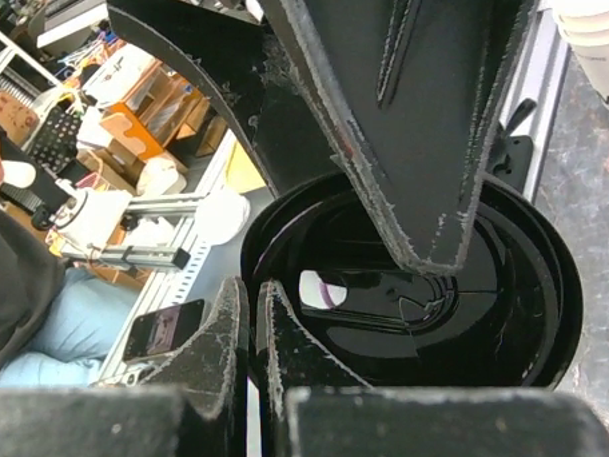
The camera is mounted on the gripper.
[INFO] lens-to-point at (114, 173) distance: 268.3 centimeters
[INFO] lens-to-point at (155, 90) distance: 252.6 centimeters
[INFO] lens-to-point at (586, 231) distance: 49.6 centimeters
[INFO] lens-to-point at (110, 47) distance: 287.5 centimeters
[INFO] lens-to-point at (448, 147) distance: 10.9 centimeters
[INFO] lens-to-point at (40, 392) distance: 3.3 centimeters
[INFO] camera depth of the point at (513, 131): 60.7 centimeters
